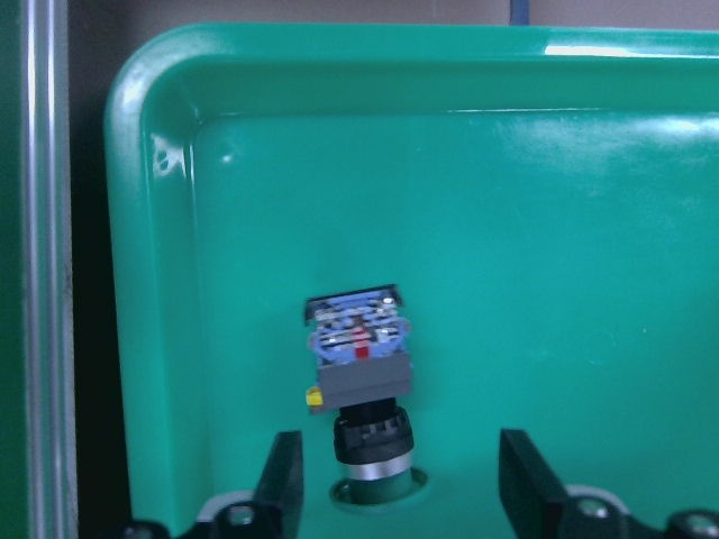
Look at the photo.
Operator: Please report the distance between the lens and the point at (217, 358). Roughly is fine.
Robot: 206 millimeters
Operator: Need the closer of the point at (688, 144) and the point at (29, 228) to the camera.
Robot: the point at (29, 228)
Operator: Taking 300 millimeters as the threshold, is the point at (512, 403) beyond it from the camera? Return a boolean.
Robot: false
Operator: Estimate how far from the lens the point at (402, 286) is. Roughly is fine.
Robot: 221 millimeters
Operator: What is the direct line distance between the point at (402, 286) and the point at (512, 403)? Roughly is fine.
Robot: 72 millimeters
